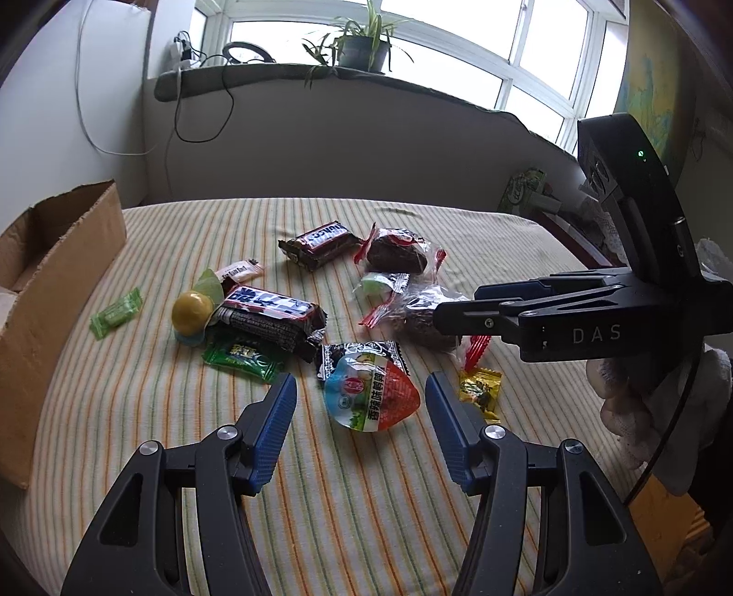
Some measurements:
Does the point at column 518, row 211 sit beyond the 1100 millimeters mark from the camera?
no
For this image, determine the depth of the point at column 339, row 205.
313 millimeters
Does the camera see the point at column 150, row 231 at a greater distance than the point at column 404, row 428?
yes
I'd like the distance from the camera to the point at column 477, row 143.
685 millimeters
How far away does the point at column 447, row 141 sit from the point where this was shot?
667 millimeters
